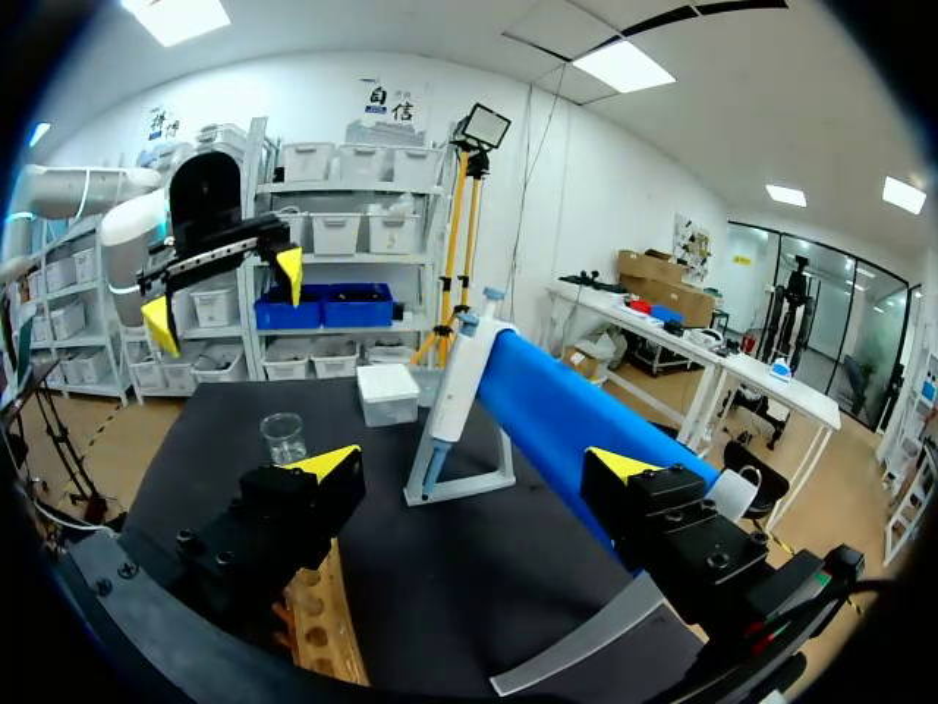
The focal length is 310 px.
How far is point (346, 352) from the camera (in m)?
2.019
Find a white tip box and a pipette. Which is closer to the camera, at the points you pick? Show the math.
White tip box: pixel (389, 393), depth ≈ 53.3 cm
Pipette: pixel (460, 376), depth ≈ 26.5 cm
Depths: 26.5 < 53.3
Closer to the camera: pipette
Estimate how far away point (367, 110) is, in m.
1.703
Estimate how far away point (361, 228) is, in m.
1.616
